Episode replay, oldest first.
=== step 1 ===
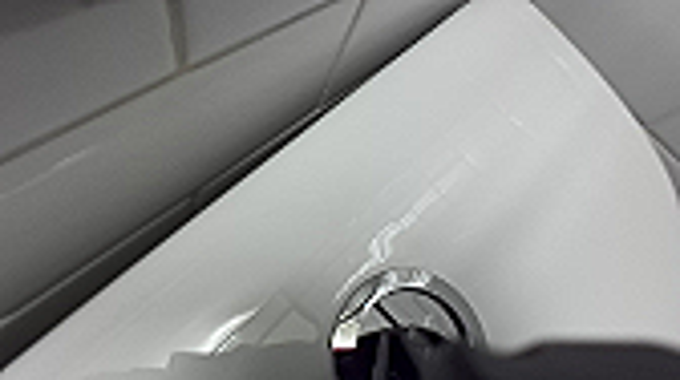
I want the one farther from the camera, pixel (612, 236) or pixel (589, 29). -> That would be pixel (589, 29).
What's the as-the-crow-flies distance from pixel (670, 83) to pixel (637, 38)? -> Close to 3.9 cm.
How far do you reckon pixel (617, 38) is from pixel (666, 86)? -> That's roughly 4.9 cm.
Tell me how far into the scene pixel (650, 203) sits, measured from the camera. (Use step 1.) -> Roughly 20.8 cm from the viewpoint.
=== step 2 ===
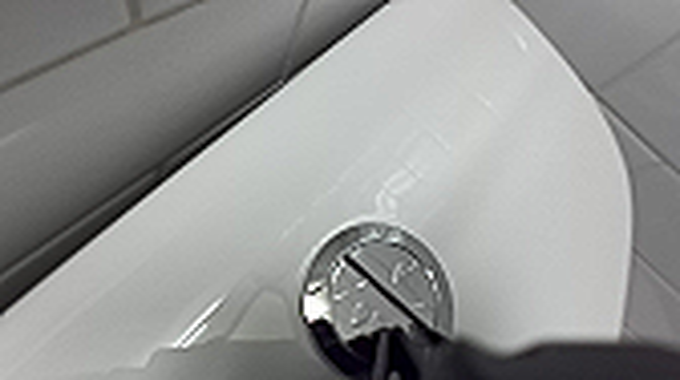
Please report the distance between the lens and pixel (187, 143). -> Approximately 16.8 cm.
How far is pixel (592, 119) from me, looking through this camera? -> 23.4 cm.
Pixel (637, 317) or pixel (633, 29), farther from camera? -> pixel (637, 317)
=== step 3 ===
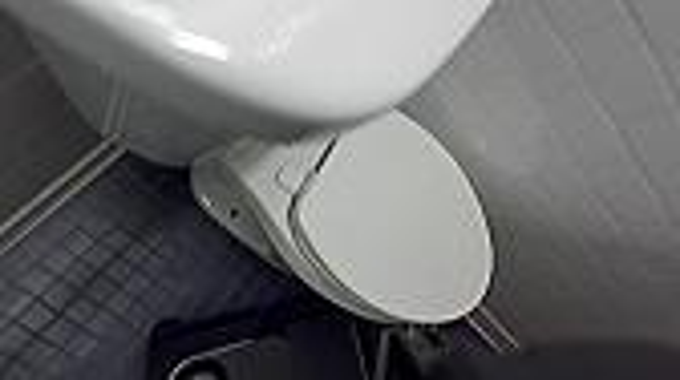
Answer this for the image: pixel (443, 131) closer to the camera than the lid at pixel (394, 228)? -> No
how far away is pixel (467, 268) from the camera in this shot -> 71.8 cm.
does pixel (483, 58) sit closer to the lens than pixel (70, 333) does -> Yes
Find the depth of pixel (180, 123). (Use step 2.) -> 15.2 cm, roughly.
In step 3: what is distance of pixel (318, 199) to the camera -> 56.9 cm or so.
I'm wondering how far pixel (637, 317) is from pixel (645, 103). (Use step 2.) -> Roughly 26.3 cm.
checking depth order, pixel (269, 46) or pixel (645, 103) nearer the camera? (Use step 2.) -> Closer: pixel (269, 46)
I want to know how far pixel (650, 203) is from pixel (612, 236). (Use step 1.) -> Roughly 2.8 cm.
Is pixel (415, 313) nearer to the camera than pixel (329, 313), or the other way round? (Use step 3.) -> Pixel (415, 313), by the look of it.
